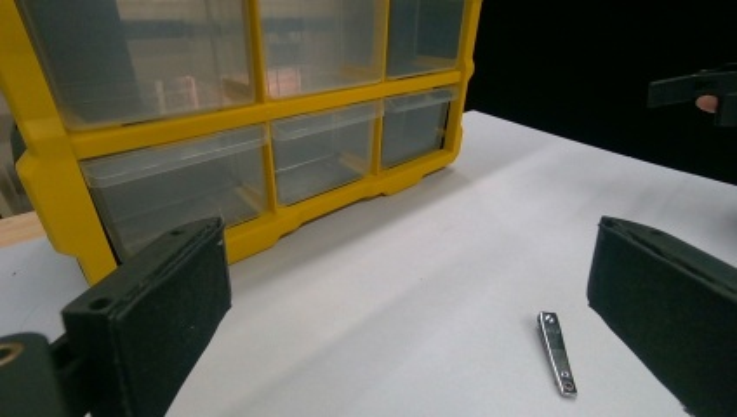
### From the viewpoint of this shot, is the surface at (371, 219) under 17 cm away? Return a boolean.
false

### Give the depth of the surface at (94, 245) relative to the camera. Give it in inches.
roughly 9.0 in

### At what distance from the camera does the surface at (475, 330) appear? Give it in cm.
roughly 25.9 cm

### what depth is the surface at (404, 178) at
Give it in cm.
roughly 41.9 cm

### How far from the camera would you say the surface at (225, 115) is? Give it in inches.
roughly 10.2 in

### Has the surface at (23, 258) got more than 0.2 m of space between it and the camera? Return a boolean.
true

